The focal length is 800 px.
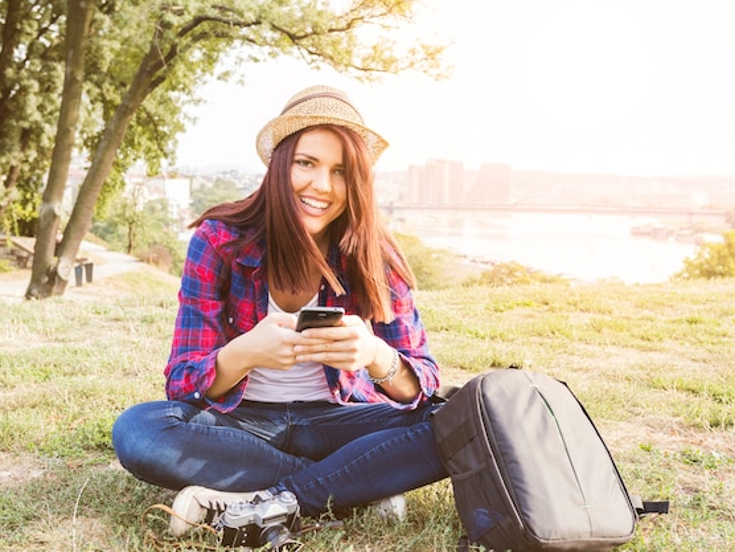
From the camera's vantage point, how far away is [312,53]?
43.7 ft

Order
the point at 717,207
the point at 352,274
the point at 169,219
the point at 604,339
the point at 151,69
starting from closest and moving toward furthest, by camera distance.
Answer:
the point at 352,274
the point at 604,339
the point at 151,69
the point at 717,207
the point at 169,219

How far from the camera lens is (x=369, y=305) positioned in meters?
2.99

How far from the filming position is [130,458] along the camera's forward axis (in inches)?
106

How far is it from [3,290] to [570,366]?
19.2 m

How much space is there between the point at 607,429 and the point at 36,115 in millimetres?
13789

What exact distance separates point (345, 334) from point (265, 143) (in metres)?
0.88

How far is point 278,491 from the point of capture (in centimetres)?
272

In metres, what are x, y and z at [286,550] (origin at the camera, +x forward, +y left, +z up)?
(2.49, 0.25, -0.86)

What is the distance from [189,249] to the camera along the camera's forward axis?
9.40 feet

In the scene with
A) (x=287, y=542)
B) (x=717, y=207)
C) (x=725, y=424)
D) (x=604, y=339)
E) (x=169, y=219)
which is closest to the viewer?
(x=287, y=542)

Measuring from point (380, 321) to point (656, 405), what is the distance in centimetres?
249

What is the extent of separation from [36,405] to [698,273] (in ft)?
69.6

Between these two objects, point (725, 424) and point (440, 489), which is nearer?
point (440, 489)

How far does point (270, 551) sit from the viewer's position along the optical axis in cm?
250

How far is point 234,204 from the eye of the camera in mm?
3035

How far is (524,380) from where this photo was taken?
2750 millimetres

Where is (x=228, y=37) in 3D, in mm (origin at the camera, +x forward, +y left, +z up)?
(13430, 2355, 4018)

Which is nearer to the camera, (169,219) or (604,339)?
(604,339)

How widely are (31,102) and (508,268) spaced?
42.9 ft

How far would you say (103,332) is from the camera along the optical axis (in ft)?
20.9

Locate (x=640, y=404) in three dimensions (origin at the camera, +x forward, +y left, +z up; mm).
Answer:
(4752, -1628, -765)
